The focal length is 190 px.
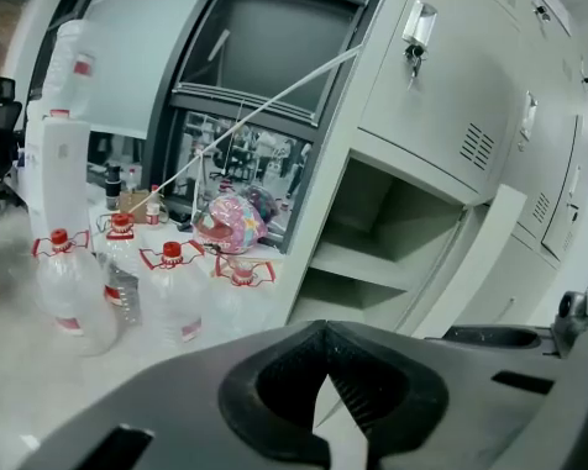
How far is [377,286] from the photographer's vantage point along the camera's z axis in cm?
53.1

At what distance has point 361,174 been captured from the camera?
621mm

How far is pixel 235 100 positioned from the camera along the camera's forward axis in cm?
83.2

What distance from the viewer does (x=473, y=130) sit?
191mm

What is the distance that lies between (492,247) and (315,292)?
0.51 metres

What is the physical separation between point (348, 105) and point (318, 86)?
812 mm

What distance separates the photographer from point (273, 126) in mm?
879

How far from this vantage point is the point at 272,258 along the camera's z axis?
3.252ft

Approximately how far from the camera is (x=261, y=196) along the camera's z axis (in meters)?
1.30

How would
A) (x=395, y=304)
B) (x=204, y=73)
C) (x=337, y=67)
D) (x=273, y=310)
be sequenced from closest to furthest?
(x=273, y=310) < (x=395, y=304) < (x=337, y=67) < (x=204, y=73)

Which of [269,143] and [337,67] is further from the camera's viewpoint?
[269,143]

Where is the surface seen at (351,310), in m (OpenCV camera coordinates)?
(0.182, 0.250, 0.567)

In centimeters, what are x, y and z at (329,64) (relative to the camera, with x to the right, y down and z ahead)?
(9.7, -59.3, 49.9)

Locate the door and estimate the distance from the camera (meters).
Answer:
[465, 267], 0.231 meters

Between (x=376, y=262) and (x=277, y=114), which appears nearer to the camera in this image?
(x=376, y=262)

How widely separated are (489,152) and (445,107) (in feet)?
0.40

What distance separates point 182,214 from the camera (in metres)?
1.10

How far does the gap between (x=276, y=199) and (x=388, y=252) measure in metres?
0.95
